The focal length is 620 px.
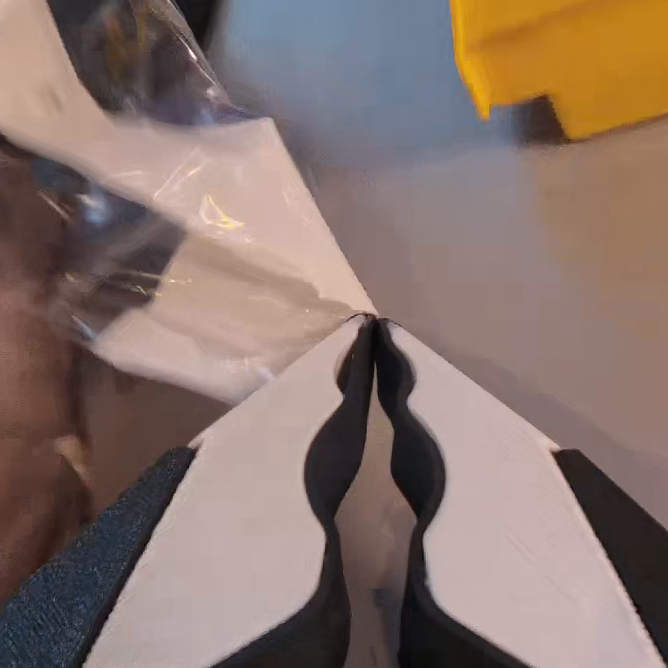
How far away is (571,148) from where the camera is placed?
189mm

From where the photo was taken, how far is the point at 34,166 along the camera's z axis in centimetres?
25.9

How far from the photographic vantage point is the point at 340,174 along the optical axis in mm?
236

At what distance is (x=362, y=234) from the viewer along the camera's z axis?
21.9 cm

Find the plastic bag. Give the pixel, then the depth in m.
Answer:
(201, 226), 0.163 m

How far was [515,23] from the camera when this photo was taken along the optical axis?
148 millimetres

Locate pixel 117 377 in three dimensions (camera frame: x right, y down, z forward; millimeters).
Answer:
(-87, 19, 257)

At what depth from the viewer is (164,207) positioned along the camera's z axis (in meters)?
0.167

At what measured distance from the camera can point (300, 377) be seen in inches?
4.42

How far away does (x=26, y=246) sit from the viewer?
0.897ft

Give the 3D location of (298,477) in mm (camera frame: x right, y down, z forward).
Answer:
(-5, 21, 88)
